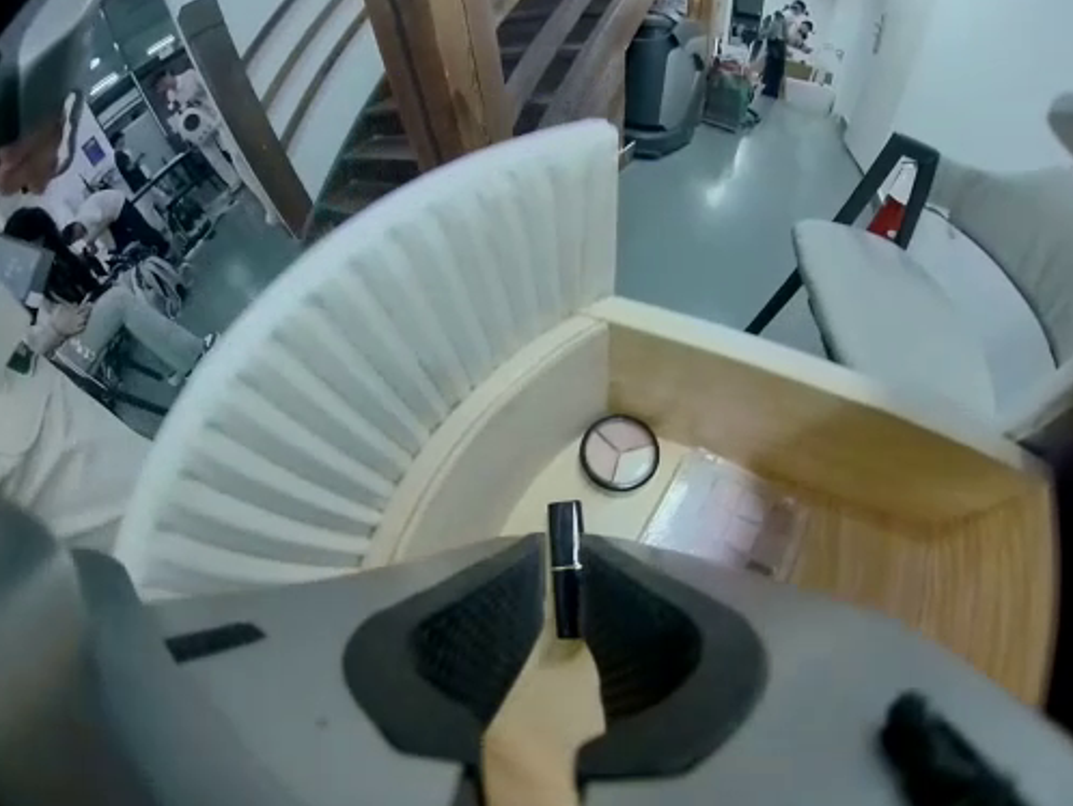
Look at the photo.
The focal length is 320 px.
Would a ruler show the round compact as wider than 2 centimetres?
Yes
How far off is the round compact near (619, 453) from the flat palette near (722, 522) in centimetres?
7.8 centimetres
Camera-to-drawer range in centimetres?
12.2 centimetres
Estimate the camera's range to the flat palette. In centimetres, please.
17.7 centimetres
